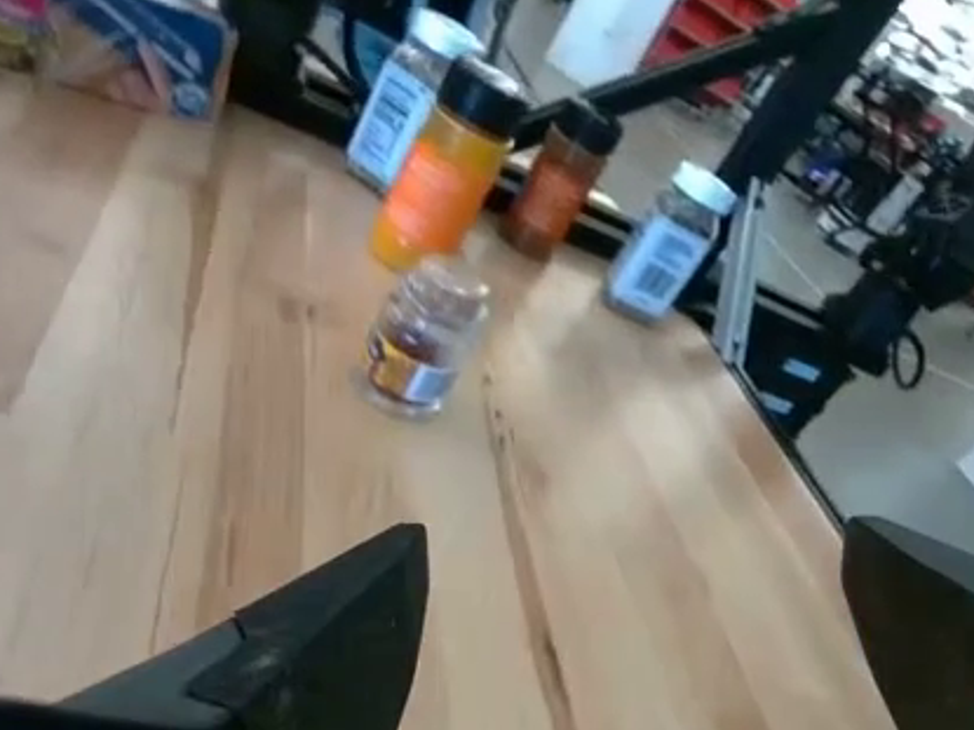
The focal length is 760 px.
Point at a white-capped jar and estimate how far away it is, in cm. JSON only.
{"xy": [658, 259], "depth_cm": 51.5}
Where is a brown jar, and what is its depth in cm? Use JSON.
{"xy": [585, 132], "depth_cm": 49.7}
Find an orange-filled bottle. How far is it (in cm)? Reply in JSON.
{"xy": [435, 200], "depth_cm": 39.7}
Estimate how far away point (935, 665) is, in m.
0.083
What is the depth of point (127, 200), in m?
0.337
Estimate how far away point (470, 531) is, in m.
0.288
